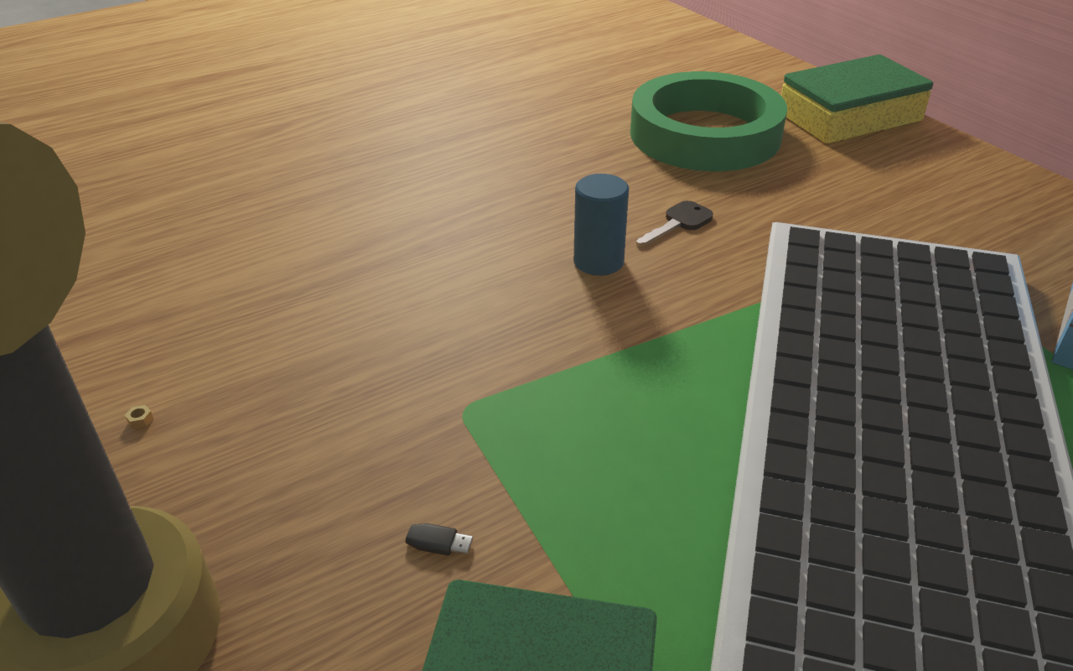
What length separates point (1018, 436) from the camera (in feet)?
1.212

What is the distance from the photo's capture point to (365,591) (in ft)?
1.093

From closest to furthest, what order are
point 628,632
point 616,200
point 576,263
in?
1. point 628,632
2. point 616,200
3. point 576,263

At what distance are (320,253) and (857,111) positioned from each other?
363 mm

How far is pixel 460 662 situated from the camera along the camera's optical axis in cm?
27.5

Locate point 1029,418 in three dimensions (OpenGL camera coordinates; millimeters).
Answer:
(208, -35, -378)

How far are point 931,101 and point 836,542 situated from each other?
65.4cm

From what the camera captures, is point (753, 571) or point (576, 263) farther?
point (576, 263)

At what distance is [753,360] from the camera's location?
0.428m

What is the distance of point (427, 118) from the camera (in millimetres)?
640

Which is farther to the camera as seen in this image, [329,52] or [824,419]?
[329,52]

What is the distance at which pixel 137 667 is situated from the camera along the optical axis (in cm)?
28.0

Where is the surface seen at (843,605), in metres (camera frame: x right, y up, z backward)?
(0.106, -0.093, -0.307)

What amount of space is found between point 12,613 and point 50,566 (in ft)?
0.145

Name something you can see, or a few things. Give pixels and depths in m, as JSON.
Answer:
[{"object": "plug", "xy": [438, 539], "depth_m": 0.345}, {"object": "key", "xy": [681, 218], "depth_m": 0.527}]

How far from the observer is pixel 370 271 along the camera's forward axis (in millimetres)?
494

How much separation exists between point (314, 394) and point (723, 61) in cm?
46.3

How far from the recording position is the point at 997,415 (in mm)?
383
